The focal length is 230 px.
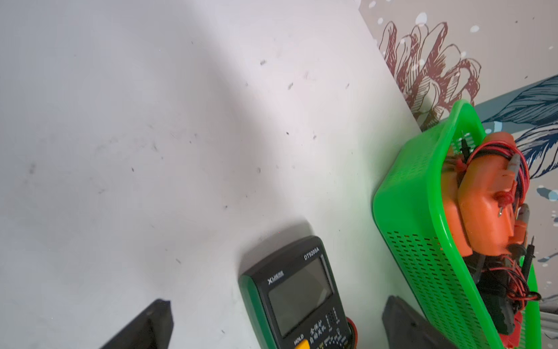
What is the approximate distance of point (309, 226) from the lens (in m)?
0.245

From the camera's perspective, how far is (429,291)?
11.78 inches

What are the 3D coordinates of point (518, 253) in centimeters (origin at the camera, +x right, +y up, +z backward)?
(24.2, -7.5, -22.6)

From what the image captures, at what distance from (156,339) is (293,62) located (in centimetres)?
27.8

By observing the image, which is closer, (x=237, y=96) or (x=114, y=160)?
(x=114, y=160)

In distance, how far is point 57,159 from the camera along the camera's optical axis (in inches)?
5.41

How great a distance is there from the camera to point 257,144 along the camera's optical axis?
0.226 m

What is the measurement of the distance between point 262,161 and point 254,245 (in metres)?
0.075

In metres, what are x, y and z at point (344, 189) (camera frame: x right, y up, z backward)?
(0.085, -0.018, -0.292)

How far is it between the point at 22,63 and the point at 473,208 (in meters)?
0.381

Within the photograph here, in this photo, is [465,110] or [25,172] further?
[465,110]

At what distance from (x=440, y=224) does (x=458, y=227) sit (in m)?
0.061

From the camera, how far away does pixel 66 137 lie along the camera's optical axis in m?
0.142

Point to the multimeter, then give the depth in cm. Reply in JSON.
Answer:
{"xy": [303, 307], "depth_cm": 18.8}

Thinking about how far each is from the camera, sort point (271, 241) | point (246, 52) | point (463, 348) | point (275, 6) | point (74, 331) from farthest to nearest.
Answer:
point (463, 348), point (275, 6), point (246, 52), point (271, 241), point (74, 331)

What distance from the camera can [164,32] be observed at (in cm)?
19.2

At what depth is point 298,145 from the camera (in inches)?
10.12

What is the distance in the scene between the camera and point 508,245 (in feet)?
0.765
